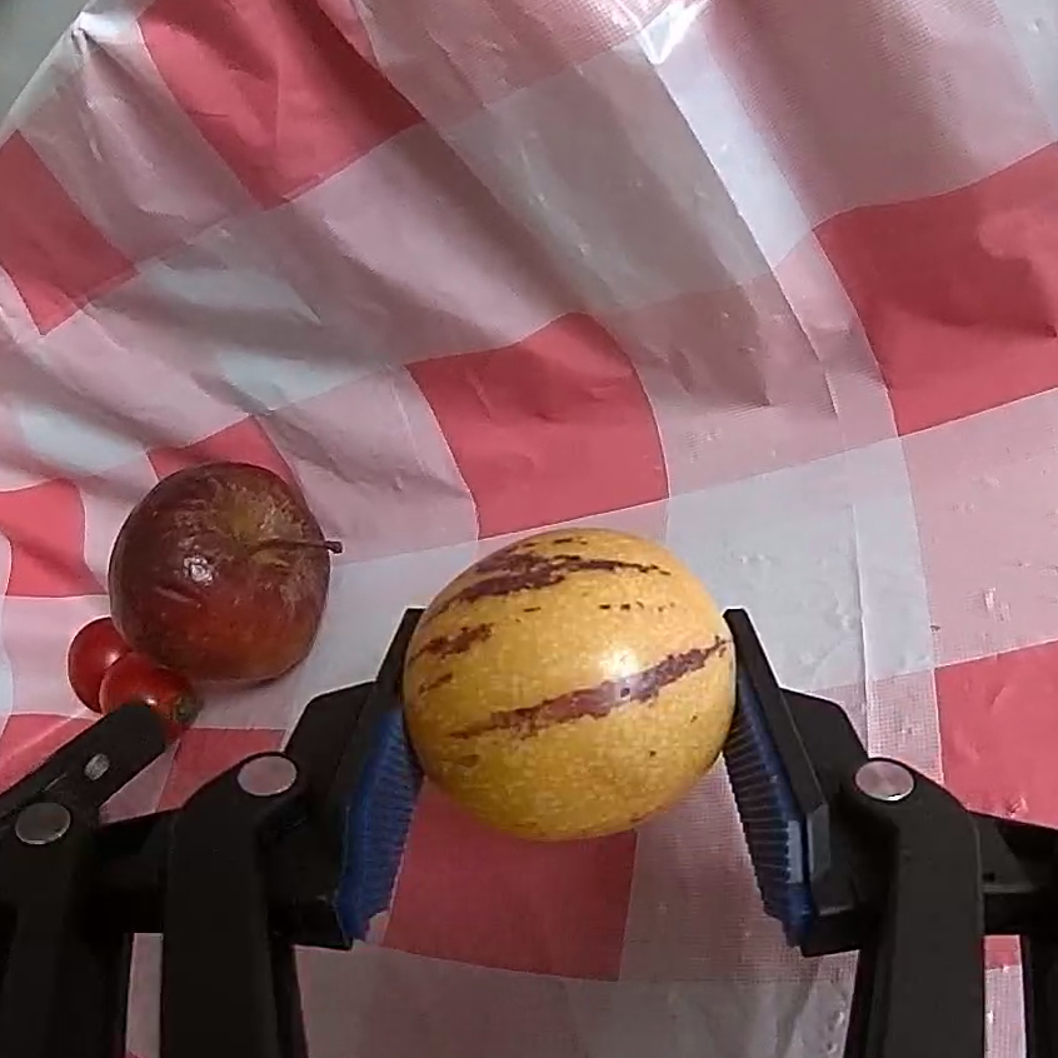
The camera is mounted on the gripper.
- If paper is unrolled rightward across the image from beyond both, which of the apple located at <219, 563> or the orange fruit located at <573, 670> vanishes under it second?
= the orange fruit
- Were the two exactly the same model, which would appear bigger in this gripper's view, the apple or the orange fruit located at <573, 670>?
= the orange fruit
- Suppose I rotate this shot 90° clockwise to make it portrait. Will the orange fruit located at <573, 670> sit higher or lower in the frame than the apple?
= lower
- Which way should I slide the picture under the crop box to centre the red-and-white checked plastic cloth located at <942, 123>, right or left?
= left
